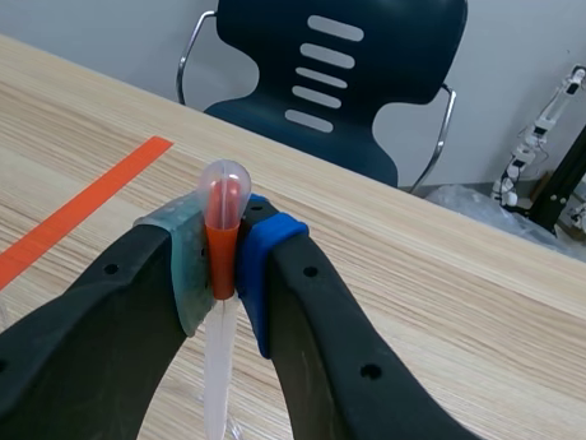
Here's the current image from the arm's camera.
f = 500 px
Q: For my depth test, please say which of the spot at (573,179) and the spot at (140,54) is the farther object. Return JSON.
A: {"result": "spot at (573,179)"}
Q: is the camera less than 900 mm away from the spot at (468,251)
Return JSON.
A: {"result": true}
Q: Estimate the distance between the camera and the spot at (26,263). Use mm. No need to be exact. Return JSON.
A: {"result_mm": 294}
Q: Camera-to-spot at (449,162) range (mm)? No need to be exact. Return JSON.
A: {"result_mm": 1587}
